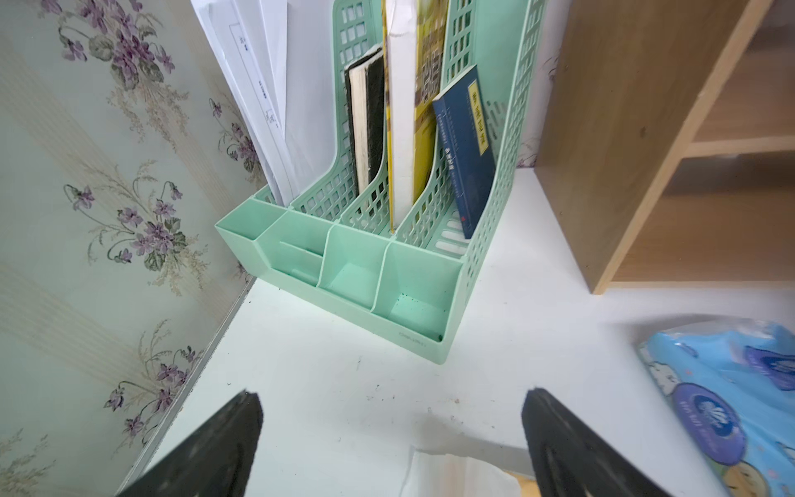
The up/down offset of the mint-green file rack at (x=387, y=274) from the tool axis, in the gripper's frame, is 81 mm down.
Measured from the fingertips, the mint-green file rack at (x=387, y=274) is 219 mm away.
